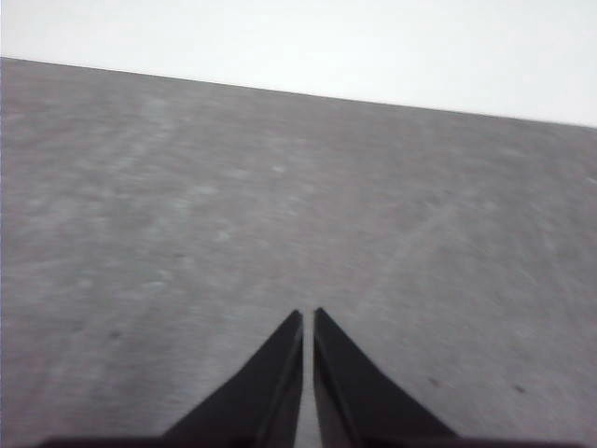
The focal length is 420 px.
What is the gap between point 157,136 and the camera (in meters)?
0.50

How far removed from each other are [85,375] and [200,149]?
0.984 feet

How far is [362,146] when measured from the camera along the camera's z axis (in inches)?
21.06

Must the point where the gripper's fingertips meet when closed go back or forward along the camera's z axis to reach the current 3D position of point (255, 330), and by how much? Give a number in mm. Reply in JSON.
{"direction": "forward", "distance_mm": 148}

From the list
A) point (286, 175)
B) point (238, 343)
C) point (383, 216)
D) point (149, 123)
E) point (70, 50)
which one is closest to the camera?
point (238, 343)

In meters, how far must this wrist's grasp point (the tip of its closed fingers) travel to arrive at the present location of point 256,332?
0.16

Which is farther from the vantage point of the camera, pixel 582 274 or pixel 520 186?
pixel 520 186

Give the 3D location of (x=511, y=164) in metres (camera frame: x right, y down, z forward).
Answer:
(0.258, -0.073, 0.530)

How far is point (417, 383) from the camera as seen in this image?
25.1 cm

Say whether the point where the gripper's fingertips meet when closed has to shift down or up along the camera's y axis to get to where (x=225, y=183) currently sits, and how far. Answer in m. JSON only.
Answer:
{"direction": "up", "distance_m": 0.070}

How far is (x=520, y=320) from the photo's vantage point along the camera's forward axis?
303 mm

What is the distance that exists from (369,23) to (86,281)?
1.703 feet

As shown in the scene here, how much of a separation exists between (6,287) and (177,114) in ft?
1.12

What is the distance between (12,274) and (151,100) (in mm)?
371

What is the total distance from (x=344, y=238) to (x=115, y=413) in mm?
215

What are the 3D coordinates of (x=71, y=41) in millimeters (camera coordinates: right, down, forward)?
(-369, -285, 663)

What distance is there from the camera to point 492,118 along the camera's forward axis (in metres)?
0.67

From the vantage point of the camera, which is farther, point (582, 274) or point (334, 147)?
point (334, 147)

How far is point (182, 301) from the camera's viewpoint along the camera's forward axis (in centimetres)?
28.7

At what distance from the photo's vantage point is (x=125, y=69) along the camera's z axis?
2.236 feet

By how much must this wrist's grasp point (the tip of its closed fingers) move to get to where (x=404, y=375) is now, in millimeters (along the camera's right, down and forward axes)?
(58, 62, 131)

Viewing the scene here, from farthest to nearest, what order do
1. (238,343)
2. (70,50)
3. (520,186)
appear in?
(70,50), (520,186), (238,343)

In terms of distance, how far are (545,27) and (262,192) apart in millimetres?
470

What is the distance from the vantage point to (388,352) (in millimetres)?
268

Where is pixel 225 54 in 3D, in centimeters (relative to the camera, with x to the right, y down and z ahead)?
(-12.5, -26.2, 65.7)

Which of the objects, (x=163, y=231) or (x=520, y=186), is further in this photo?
(x=520, y=186)

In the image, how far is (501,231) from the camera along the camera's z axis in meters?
0.40
